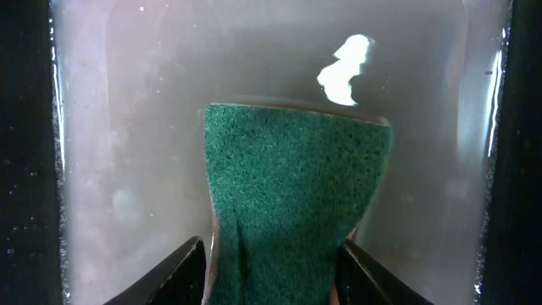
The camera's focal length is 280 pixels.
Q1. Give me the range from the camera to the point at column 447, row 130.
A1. 9.7 centimetres

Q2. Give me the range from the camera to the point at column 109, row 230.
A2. 12.0 centimetres

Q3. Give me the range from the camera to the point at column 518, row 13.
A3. 8.8 centimetres

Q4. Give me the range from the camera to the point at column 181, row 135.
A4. 11.1 centimetres

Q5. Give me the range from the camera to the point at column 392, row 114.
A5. 9.9 centimetres

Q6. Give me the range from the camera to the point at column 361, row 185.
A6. 8.1 centimetres

